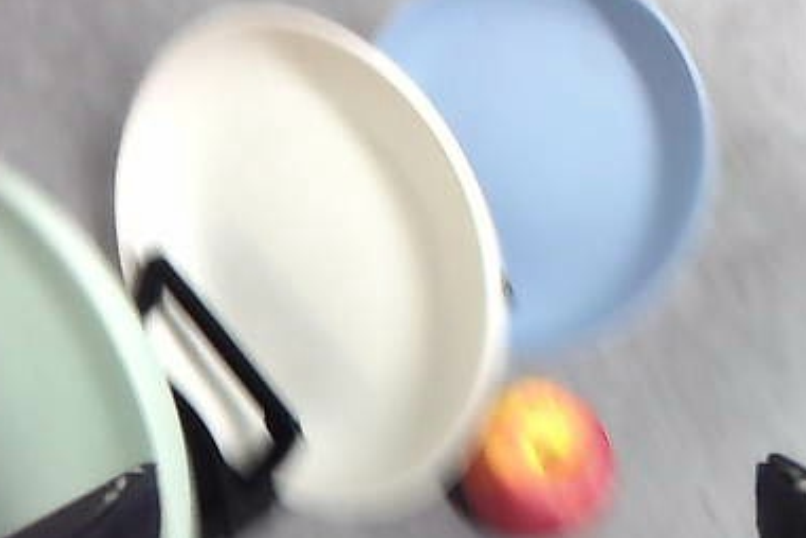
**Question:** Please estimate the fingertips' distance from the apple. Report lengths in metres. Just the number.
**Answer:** 0.318

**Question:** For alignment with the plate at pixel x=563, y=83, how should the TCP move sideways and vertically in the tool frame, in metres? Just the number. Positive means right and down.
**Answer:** 0.053, -0.002

